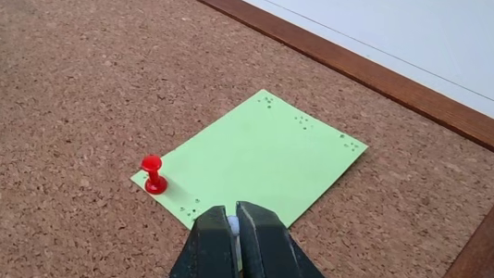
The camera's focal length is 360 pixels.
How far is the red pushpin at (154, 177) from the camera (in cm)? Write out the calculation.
Actual size ≈ 1.4 cm
Endpoints: (150, 154), (157, 194)
Size in the image = √((157 - 150)² + (194 - 154)²) = 41 px
Depth = focal length × actual size / size in the image = 360 × 1.4 / 41 = 12.3 cm
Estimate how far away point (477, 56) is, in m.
0.227
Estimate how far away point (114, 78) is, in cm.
17.0
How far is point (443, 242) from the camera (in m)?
0.115
